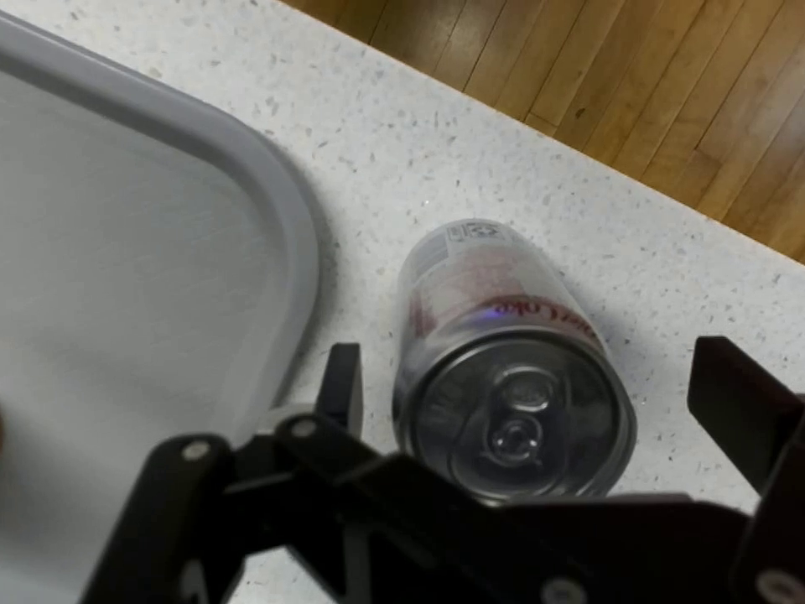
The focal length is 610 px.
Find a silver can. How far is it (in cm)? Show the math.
Position in the image: (511, 409)
Edge pixels: (400, 361), (607, 361)
Apparent span = 607 - 400 = 207 px
Actual span ≈ 4.7 cm
Depth = focal length · actual span / apparent span = 610 · 4.7 / 207 = 13.9 cm
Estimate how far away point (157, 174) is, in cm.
21.9
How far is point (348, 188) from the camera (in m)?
0.224
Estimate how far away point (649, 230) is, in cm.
23.2
